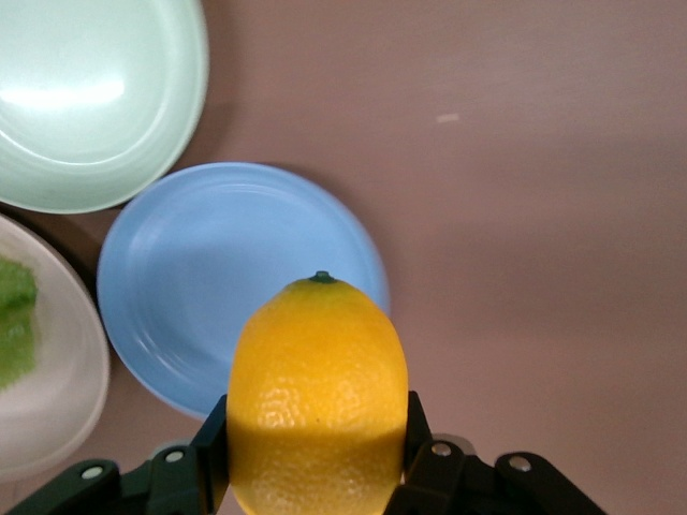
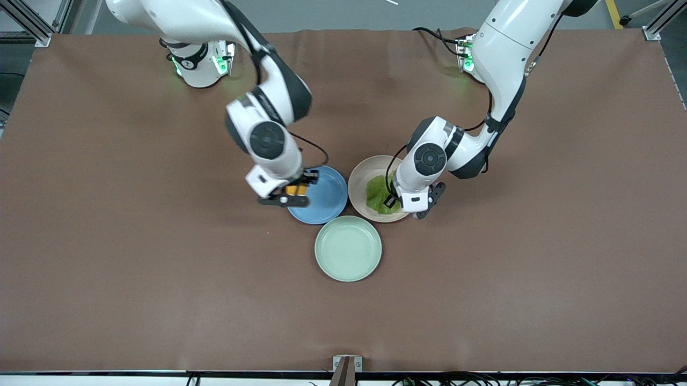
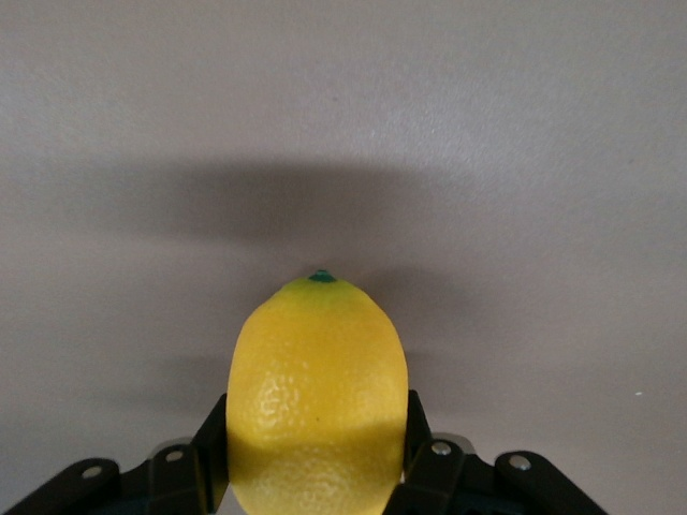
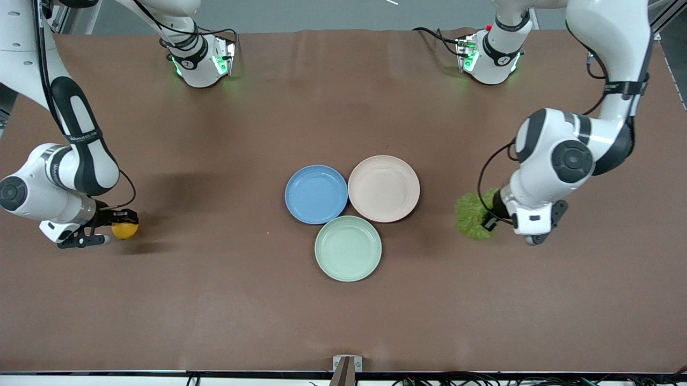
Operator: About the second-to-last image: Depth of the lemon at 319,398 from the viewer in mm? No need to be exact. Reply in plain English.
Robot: Its depth is about 113 millimeters.
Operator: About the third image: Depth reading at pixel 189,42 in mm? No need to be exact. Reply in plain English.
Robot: About 158 millimeters.
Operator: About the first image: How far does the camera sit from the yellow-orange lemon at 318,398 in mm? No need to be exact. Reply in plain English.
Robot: The depth is 110 millimeters.
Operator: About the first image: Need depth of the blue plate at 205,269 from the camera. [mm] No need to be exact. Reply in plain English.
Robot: I'd estimate 291 millimeters.
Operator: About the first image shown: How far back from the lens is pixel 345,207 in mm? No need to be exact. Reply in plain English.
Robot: Maybe 288 millimeters.
